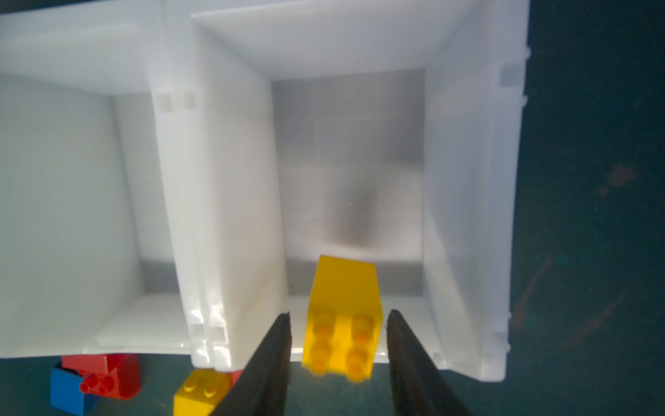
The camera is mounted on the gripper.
If a printed copy of the photo were rotated by 180 degrees twice, where would the blue brick located at 68,399 be, left or right?
A) left B) right
A
Pulling a blind down over this picture from the top, which disappears first: the yellow brick located at 345,314 or the blue brick located at 68,399?
A) the yellow brick B) the blue brick
A
Which vertical rule-of-thirds line is the blue brick located at 68,399 nearer to: left or right?
A) right B) left
B
Suppose we store range-from-camera for the yellow brick located at 345,314 and the blue brick located at 68,399. Which gets the maximum of the two ranges, the yellow brick located at 345,314 or the blue brick located at 68,399?
A) the yellow brick B) the blue brick
B
Does `assert z(the blue brick located at 68,399) <= z(the yellow brick located at 345,314)` pass, with z the distance along the camera's optical axis?
A) yes B) no
B
